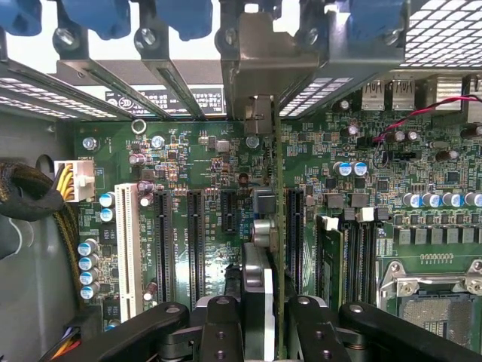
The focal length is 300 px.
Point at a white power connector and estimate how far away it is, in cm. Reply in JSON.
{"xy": [83, 167], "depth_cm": 16.8}
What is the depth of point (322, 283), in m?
0.187
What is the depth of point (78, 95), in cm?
11.6
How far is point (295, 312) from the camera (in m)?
0.100
